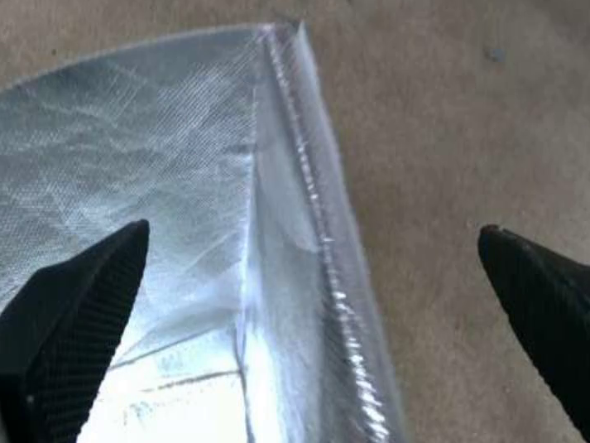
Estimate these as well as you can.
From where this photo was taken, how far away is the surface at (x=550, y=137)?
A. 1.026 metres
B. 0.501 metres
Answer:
B
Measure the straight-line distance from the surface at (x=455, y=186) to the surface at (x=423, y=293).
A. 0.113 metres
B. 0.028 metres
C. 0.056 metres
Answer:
A
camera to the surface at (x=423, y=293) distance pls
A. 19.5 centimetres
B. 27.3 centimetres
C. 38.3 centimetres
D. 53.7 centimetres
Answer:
C
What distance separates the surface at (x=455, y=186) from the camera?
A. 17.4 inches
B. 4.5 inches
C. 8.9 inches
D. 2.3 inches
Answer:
A
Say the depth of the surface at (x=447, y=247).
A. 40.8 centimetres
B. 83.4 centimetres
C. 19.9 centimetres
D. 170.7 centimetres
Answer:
A
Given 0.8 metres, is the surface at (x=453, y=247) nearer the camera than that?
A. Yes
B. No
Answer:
A
